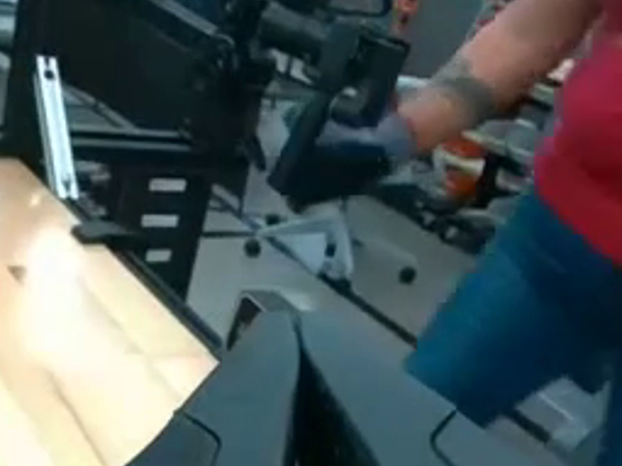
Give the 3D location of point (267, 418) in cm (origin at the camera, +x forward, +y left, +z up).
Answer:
(7.4, 0.4, -1.7)

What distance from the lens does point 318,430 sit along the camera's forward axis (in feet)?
0.290

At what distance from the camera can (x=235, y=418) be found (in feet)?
0.240

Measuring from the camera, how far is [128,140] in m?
0.814

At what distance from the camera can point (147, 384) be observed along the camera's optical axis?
425 millimetres

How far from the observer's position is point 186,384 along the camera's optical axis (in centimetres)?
43.6

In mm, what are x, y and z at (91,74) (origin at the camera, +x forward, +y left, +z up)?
(796, 229, 164)

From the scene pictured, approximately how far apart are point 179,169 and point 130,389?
0.460m

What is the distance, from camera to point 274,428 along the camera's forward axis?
7.2cm

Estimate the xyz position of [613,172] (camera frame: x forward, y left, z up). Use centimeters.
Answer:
(78.2, -28.5, 5.9)

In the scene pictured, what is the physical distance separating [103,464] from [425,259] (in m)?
2.633

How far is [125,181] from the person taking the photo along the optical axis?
32.08 inches

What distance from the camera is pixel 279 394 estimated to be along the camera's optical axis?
0.080 meters

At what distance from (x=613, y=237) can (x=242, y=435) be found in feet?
2.574

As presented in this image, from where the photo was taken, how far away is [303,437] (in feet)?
0.302
